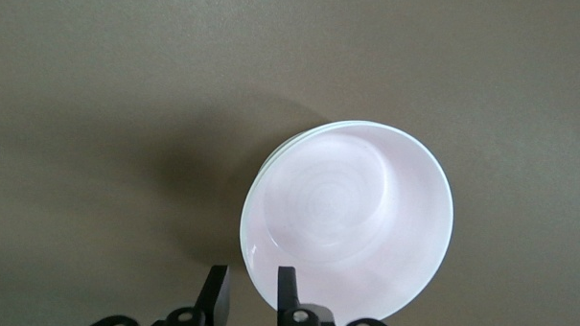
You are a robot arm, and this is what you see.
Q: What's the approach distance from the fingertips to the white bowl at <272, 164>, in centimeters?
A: 5.1 cm
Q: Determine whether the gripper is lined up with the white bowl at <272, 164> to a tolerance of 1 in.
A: No
